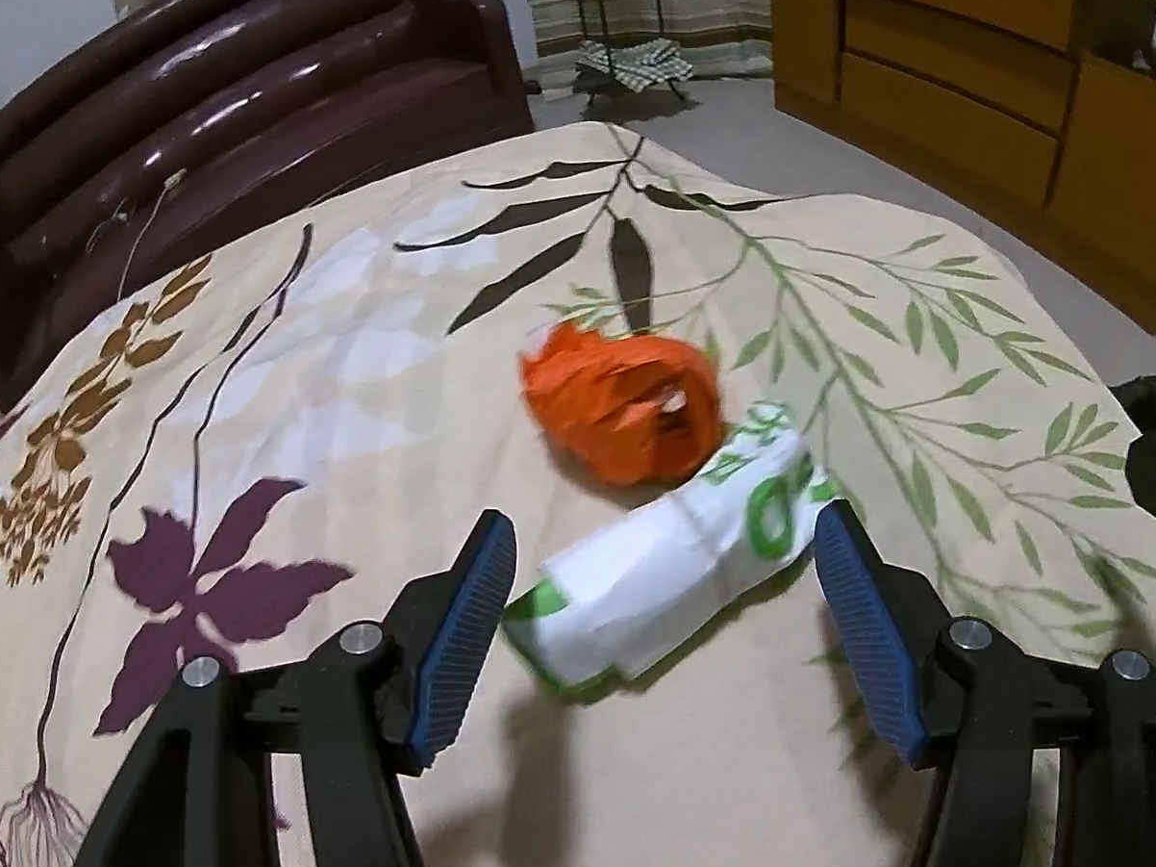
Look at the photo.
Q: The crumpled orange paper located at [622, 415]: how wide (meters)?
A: Roughly 0.054 m
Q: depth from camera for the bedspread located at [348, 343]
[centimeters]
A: Roughly 22.3 cm
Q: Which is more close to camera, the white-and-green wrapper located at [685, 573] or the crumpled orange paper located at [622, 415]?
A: The white-and-green wrapper
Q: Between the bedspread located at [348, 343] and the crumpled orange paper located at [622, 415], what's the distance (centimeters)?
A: Roughly 14.6 cm
